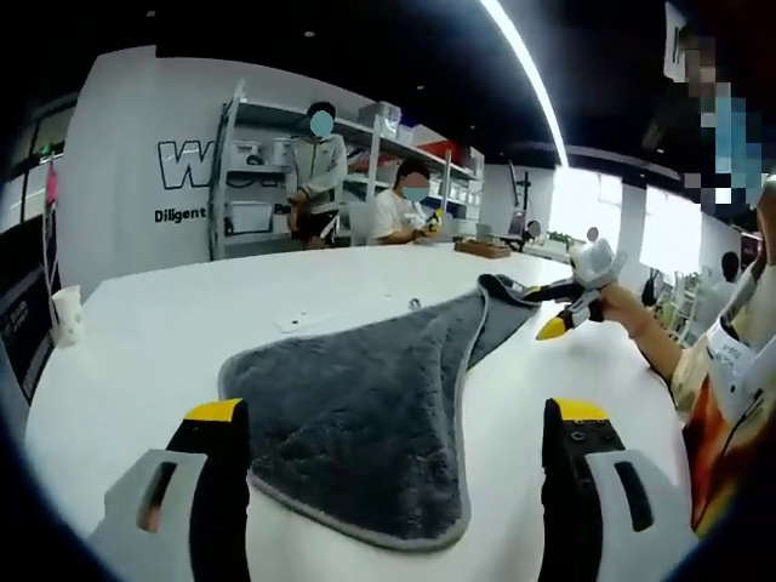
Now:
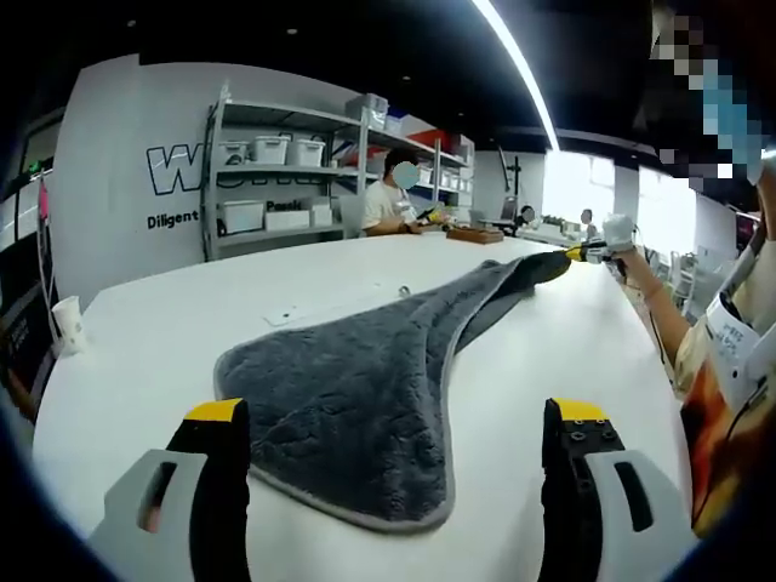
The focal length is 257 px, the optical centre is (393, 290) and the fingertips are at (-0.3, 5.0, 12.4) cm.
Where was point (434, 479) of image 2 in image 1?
[450, 497]
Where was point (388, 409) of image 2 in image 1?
[404, 427]
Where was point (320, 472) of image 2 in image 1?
[332, 490]
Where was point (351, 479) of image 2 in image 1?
[364, 498]
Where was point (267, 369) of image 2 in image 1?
[276, 378]
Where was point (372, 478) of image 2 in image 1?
[387, 497]
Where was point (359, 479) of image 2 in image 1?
[373, 498]
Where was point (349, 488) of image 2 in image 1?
[362, 506]
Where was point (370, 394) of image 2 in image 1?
[384, 411]
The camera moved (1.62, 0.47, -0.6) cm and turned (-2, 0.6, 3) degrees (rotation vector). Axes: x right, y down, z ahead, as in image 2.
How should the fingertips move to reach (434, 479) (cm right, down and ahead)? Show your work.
Match in image 1: (450, 497)
Lens distortion: too large to triangulate
Estimated depth ≈ 14.1 cm
Right of the camera ≈ 2.9 cm
Down from the camera ≈ 13.1 cm
From the fingertips = (right, down, depth) − fingertips = (2.9, 13.1, 14.1) − (-0.3, 5.0, 12.4) = (3.2, 8.1, 1.7) cm
If I closed now, would that point be between the fingertips? no
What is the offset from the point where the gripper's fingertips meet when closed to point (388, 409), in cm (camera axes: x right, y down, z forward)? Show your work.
Match in image 1: (404, 427)
Lens distortion: too large to triangulate
Estimated depth ≈ 20.5 cm
Right of the camera ≈ -0.4 cm
Down from the camera ≈ 10.3 cm
From the fingertips = (right, down, depth) − fingertips = (-0.4, 10.3, 20.5) − (-0.3, 5.0, 12.4) = (-0.1, 5.3, 8.1) cm
If I closed now, would that point be between the fingertips? no
